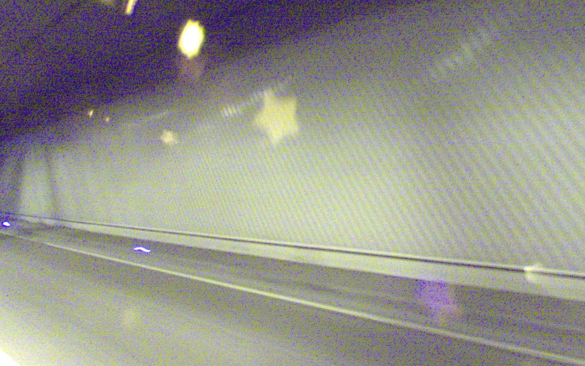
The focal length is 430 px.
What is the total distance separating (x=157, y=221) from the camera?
10.8 meters

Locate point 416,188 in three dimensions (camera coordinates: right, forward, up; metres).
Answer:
(1.73, 5.87, -0.08)

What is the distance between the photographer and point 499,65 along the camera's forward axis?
202 inches

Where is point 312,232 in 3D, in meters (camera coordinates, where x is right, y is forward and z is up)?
(0.34, 7.20, -0.81)

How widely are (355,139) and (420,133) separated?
106 centimetres

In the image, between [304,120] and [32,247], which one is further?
[32,247]

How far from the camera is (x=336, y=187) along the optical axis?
22.5 ft

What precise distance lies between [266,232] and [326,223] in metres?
1.54

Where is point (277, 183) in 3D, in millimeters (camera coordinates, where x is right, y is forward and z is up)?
(-259, 7707, -8)

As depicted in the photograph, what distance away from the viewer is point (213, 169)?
9047 millimetres

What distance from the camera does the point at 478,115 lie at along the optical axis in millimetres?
5303

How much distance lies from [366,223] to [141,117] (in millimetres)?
7195

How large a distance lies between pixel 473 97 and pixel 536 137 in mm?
873

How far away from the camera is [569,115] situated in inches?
184

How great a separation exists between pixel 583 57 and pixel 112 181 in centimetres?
1162

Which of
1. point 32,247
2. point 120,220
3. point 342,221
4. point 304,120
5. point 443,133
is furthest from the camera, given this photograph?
point 120,220

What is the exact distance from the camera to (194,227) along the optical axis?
977 cm

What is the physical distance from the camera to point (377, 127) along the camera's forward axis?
20.6 feet

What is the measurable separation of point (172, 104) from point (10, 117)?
14.4 metres

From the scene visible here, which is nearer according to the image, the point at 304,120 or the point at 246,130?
the point at 304,120

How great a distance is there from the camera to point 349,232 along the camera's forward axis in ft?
21.9

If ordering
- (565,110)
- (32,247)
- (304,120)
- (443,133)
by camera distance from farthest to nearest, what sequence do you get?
(32,247) > (304,120) > (443,133) > (565,110)
